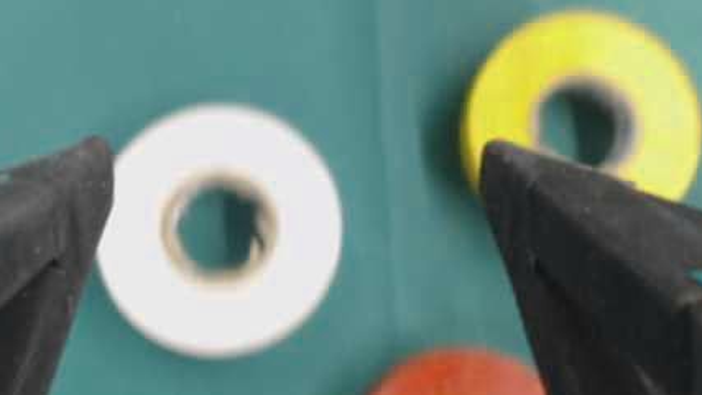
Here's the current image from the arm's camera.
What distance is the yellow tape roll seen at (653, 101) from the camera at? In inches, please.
13.3 inches.
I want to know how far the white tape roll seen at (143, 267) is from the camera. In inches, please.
12.8 inches.
